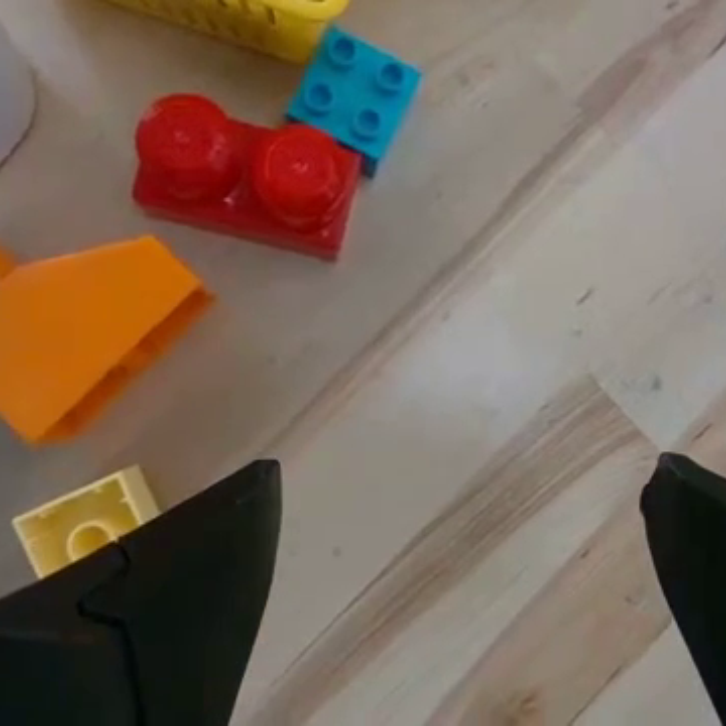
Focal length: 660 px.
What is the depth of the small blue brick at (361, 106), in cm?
19.4
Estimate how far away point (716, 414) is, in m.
0.231
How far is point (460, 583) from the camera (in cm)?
21.8
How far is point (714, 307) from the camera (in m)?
0.232
